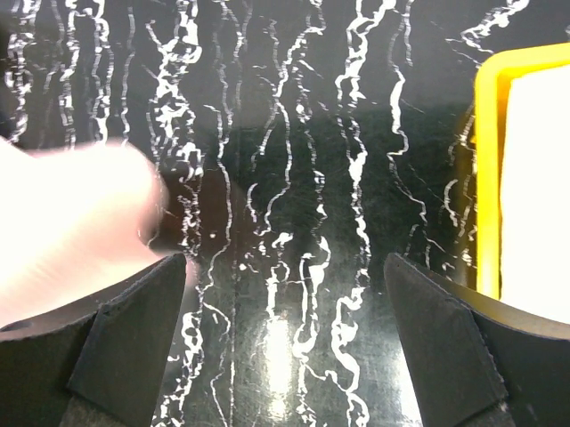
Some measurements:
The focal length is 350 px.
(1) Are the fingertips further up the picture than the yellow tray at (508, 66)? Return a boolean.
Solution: false
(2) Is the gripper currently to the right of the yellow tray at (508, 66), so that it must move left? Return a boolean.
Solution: false
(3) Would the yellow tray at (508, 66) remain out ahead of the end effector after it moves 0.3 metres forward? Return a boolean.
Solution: false
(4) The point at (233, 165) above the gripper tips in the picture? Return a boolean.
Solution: true
